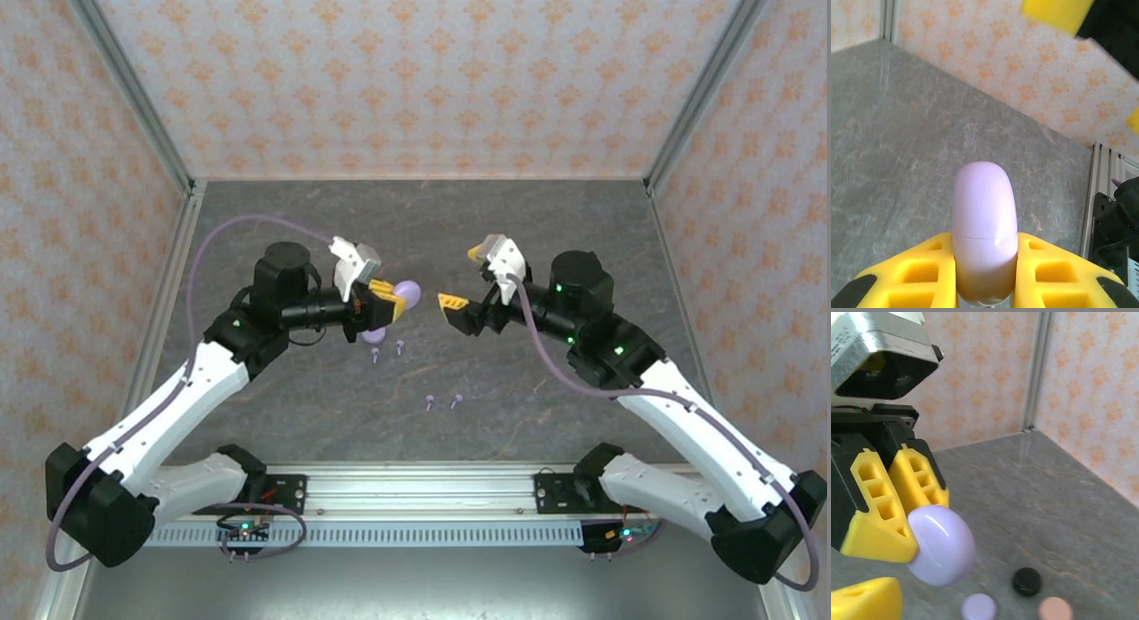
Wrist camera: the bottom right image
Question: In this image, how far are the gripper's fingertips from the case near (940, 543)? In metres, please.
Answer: From the fingertips, the distance to the case near (940, 543) comes to 0.076 meters.

